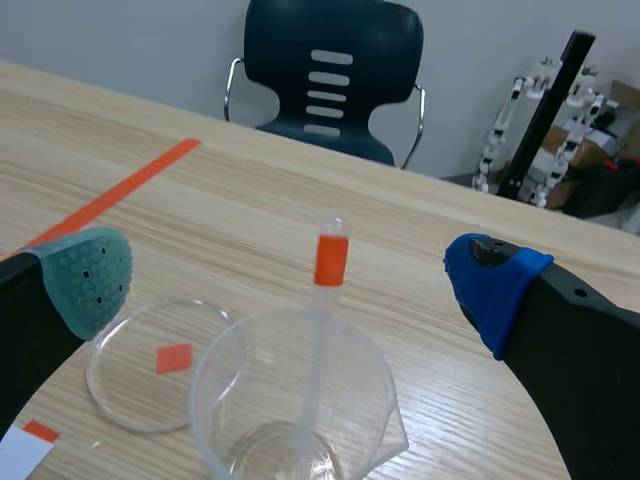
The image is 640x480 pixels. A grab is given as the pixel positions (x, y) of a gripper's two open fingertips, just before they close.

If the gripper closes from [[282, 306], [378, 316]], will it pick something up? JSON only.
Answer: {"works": false, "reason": "misses"}

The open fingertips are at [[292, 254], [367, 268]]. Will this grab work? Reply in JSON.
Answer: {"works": true}

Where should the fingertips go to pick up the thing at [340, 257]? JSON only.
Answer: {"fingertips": [[301, 261], [357, 270]]}

